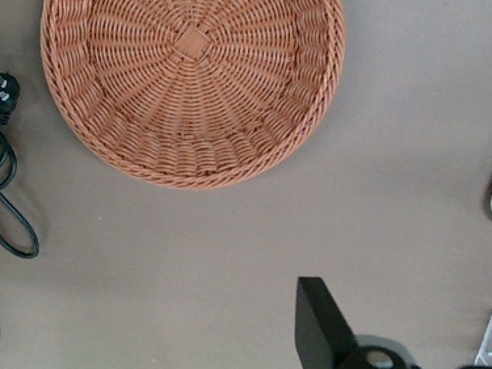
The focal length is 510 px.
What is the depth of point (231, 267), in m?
0.620
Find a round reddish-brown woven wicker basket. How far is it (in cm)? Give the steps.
Location: (192, 41)
Edge pixels: (41, 36), (344, 36)
Size in pixels = 344 - 41 = 303 px
True size ≈ 29.0 cm
Distance = focal length × true size / size in pixels = 510 × 29.0 / 303 = 48.8 cm
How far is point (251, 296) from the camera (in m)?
0.631
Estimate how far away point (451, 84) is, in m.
0.547
